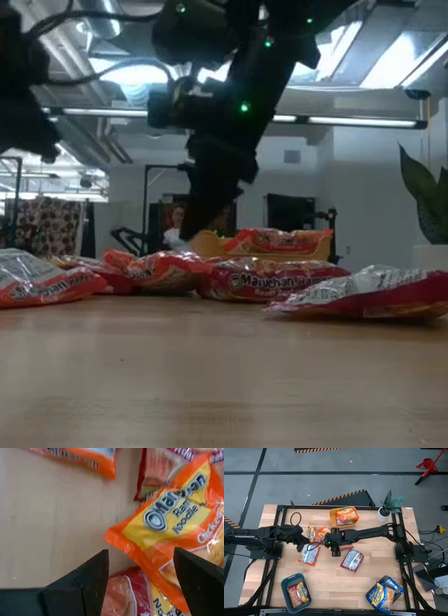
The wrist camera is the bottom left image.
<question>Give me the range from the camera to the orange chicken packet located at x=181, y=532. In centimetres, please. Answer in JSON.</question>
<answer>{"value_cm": 13.6}</answer>
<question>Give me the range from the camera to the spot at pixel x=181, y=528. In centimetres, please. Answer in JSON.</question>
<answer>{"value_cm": 13.7}</answer>
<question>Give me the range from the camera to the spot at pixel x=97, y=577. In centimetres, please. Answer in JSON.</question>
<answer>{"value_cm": 7.8}</answer>
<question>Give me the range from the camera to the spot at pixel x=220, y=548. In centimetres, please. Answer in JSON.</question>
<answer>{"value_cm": 14.6}</answer>
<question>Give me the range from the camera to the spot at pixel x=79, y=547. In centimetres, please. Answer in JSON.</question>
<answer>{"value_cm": 16.3}</answer>
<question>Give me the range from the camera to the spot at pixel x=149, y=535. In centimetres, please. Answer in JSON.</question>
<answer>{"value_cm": 13.5}</answer>
